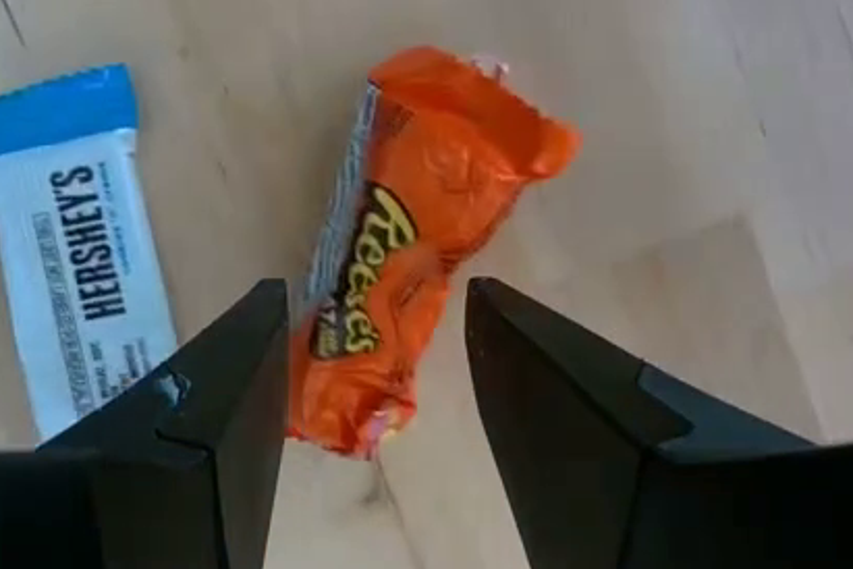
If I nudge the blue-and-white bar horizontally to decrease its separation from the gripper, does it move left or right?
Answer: Right.
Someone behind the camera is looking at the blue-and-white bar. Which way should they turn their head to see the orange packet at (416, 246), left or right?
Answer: Right.
